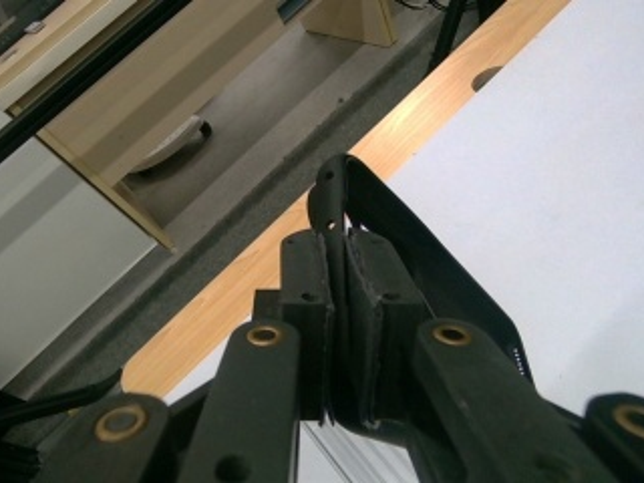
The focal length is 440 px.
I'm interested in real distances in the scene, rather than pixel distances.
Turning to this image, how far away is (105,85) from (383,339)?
1.344 meters

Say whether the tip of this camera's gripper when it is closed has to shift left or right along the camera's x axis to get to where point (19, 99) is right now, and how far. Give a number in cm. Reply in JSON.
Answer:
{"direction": "left", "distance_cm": 76.3}

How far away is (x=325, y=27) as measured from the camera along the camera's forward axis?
1966 mm

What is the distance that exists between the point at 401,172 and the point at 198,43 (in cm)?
107.7

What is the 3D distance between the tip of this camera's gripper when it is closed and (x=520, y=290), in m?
0.281

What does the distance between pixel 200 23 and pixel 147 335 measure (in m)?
0.972

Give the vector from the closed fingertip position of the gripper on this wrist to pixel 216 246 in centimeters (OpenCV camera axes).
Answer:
(-36.4, 1.0, 135.8)

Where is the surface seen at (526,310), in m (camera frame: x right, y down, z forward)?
(0.151, 0.052, 0.338)

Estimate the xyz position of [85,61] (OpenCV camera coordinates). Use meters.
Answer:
(-0.487, -0.371, 0.856)

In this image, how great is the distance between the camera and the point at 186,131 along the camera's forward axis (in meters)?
1.795

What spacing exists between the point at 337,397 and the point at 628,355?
28.9 cm

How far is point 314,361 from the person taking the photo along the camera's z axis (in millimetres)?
80

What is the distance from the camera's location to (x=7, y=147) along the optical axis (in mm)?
824

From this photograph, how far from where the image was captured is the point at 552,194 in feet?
1.269

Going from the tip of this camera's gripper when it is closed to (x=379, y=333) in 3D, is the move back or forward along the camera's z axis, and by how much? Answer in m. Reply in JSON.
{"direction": "back", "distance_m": 0.036}

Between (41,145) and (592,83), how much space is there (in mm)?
1226

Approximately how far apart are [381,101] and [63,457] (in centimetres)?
163.2

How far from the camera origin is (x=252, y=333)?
2.84 inches

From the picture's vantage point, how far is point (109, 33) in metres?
1.085

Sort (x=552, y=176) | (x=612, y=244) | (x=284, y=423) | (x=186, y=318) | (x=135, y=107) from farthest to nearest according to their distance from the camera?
1. (x=135, y=107)
2. (x=186, y=318)
3. (x=552, y=176)
4. (x=612, y=244)
5. (x=284, y=423)

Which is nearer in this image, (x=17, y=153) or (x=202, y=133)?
(x=17, y=153)

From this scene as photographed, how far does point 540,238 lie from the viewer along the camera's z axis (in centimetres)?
36.7

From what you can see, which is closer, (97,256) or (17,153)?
(17,153)

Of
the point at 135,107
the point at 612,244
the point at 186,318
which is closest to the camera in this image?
the point at 612,244

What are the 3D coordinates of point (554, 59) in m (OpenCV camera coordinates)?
(0.242, -0.191, 0.476)

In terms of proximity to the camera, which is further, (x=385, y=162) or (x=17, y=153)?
(x=17, y=153)

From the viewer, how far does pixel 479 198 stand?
412mm
